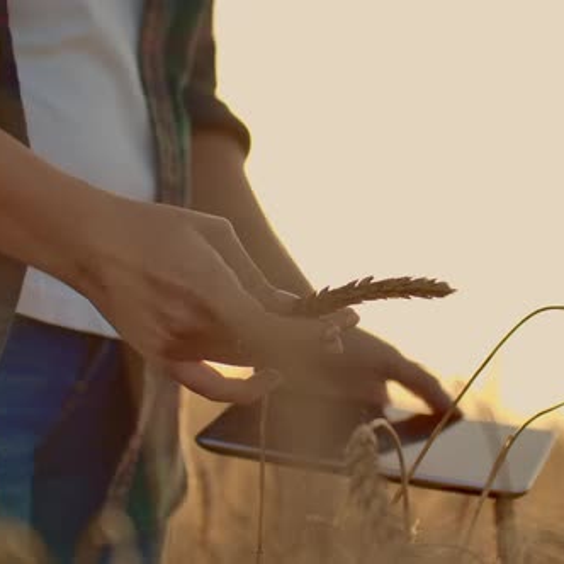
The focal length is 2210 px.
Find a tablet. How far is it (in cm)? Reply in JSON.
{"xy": [338, 420], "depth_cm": 156.4}
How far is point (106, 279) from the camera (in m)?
1.233
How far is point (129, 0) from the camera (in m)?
1.656
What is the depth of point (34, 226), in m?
1.254
